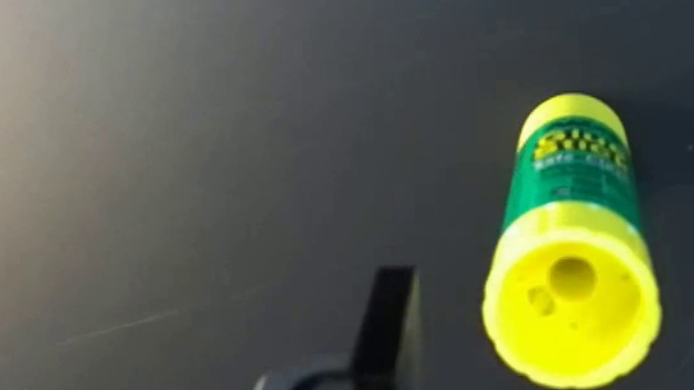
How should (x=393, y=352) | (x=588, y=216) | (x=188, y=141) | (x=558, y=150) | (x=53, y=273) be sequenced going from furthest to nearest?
1. (x=53, y=273)
2. (x=188, y=141)
3. (x=558, y=150)
4. (x=588, y=216)
5. (x=393, y=352)

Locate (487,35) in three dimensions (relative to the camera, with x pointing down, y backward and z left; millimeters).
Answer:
(-45, -259, -39)

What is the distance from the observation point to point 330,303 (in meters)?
0.296

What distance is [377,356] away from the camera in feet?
0.421

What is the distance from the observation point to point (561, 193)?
172 millimetres

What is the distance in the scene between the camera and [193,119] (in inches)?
11.31

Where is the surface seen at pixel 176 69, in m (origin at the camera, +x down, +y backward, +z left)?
(-0.036, -0.283, 0.048)

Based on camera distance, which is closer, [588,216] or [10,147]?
[588,216]

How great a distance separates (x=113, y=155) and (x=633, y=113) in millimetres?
155

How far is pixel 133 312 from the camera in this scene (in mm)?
313

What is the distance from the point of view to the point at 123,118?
292 mm

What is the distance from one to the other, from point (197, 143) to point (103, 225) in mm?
42

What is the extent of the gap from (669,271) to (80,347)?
189mm

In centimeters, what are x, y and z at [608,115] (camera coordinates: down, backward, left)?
(-2.1, -24.5, -7.0)

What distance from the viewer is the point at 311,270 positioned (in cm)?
29.4

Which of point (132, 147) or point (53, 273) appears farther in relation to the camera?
point (53, 273)

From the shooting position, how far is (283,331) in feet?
0.994

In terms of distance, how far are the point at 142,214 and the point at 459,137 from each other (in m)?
0.101

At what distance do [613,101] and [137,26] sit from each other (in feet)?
0.451

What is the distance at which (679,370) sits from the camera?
0.277 metres

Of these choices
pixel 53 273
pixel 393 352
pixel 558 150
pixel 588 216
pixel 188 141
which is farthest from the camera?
pixel 53 273

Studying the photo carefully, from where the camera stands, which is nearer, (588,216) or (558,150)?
(588,216)

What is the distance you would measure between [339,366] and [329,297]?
0.94 inches
